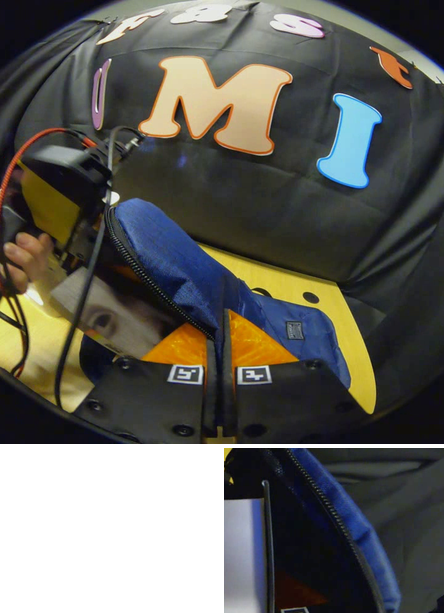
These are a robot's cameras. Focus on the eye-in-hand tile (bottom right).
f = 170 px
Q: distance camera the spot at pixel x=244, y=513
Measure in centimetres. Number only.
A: 6.8
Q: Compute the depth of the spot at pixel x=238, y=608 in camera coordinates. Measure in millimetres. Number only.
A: 67
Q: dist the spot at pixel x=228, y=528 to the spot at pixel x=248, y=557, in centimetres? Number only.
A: 1.8
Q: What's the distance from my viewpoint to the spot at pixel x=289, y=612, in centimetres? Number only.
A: 7.9
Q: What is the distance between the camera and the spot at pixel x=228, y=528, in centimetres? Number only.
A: 6.5
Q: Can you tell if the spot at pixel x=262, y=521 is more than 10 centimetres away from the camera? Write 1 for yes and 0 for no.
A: 0
